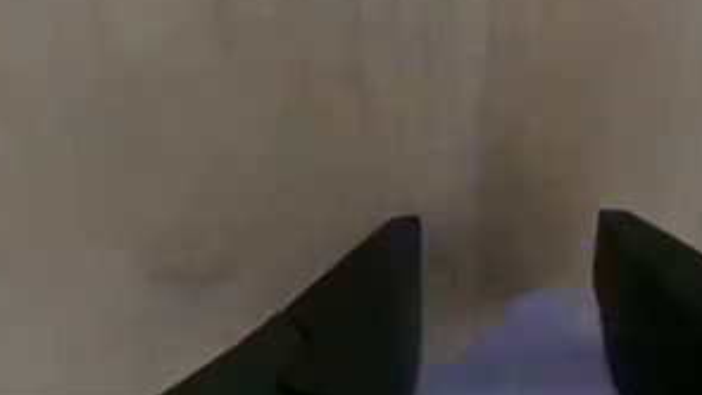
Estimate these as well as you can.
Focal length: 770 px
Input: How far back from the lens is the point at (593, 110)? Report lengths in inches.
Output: 4 inches.
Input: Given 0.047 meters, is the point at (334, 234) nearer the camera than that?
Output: No.
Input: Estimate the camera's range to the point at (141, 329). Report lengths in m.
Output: 0.12 meters.
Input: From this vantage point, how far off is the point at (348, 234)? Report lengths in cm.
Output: 12 centimeters.
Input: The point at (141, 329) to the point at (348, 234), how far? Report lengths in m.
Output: 0.03 meters.
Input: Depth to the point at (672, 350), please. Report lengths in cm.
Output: 8 centimeters.
